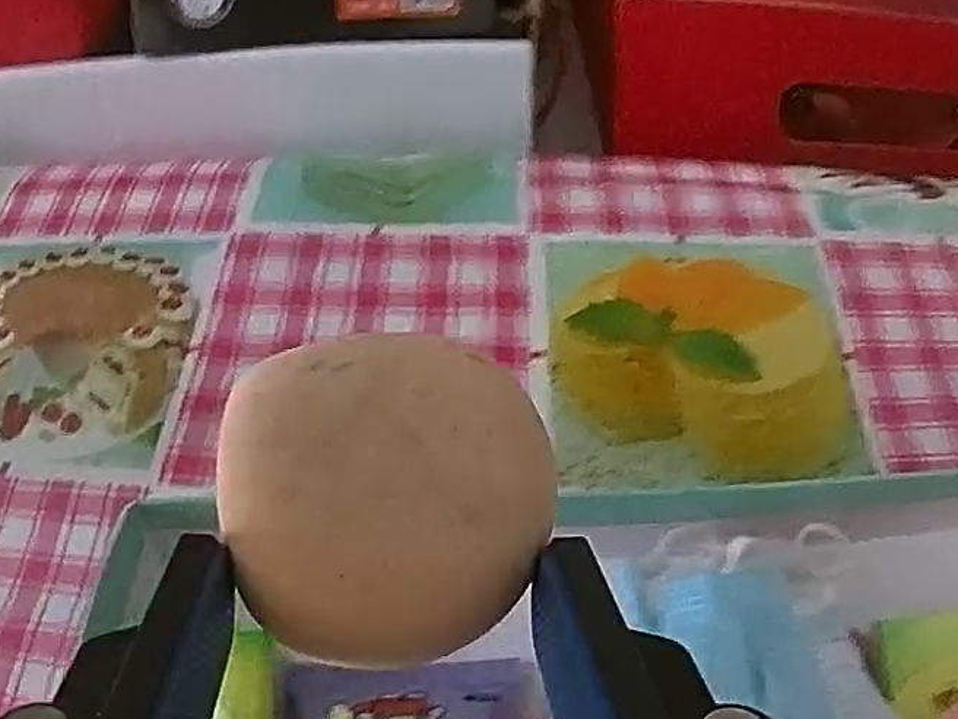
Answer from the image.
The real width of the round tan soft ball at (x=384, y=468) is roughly 4 cm.
